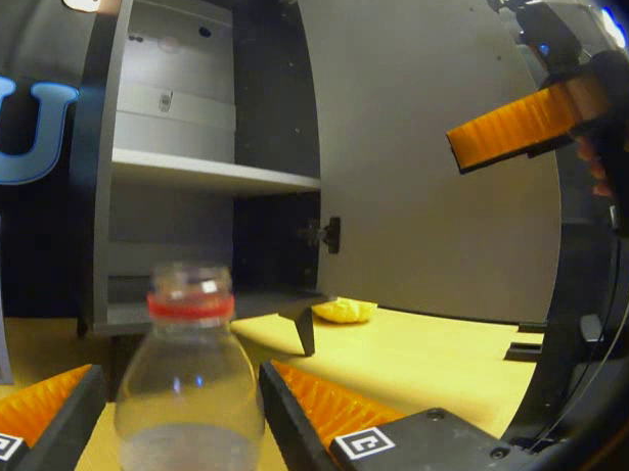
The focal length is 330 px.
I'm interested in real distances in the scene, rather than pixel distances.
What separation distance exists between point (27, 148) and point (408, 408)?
0.94 metres

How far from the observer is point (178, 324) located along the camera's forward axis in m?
0.10

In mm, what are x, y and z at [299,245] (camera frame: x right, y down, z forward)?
(-27, 21, 594)

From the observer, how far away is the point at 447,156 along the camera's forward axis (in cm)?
40.1

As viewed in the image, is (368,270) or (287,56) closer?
(368,270)

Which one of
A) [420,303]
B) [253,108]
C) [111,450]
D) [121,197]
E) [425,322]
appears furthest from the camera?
[425,322]

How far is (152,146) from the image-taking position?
23.17 inches

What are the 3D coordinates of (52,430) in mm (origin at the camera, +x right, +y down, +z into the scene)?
(-71, 76, 62)

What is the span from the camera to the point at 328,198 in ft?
1.78

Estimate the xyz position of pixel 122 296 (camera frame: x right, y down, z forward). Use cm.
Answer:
(-27.4, 11.0, 41.2)

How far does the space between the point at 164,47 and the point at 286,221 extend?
533 millimetres

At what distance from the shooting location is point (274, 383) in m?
0.13

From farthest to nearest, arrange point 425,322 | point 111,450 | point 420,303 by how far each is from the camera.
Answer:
point 425,322 → point 420,303 → point 111,450

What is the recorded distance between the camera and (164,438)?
0.09 m

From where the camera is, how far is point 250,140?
696 millimetres

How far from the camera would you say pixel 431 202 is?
42.3 cm

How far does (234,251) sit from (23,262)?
1.650ft

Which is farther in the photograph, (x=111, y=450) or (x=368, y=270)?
(x=368, y=270)

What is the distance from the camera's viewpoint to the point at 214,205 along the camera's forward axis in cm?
69.0

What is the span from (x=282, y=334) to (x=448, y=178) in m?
0.50

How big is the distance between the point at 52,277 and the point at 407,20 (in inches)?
36.43

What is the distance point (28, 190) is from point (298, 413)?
2.501 ft

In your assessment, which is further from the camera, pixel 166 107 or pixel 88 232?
pixel 166 107
